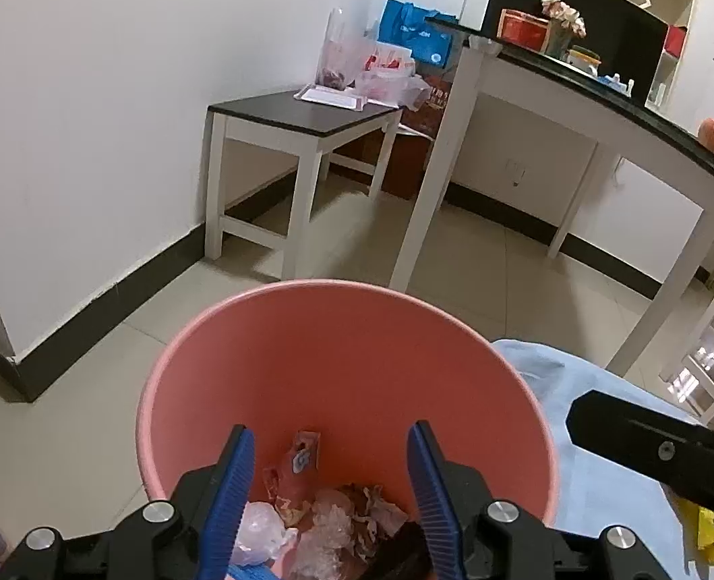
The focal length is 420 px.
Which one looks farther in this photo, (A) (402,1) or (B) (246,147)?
(A) (402,1)

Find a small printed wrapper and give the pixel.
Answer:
[303,452]

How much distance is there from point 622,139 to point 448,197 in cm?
133.0

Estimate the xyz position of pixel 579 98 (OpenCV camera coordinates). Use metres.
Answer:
(0.411, -0.360, 0.628)

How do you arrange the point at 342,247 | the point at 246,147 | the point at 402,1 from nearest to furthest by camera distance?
the point at 246,147, the point at 342,247, the point at 402,1

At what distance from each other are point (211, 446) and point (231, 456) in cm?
16.7

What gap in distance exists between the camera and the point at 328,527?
311 millimetres

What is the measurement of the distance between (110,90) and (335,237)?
93.3cm

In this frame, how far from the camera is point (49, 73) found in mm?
446

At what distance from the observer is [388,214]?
66.46 inches

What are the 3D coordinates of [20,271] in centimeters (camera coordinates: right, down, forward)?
(-57.1, -4.7, 53.9)

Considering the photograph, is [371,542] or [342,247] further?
[342,247]

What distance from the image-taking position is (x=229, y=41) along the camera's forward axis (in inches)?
33.78

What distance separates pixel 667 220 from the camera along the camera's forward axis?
5.404 feet

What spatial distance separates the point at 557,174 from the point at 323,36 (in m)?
1.201

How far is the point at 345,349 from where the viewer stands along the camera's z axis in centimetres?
29.9

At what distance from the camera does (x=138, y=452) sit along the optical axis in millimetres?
148

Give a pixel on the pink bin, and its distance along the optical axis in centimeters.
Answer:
[348,368], 30.7 centimeters

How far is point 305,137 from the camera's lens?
0.882m
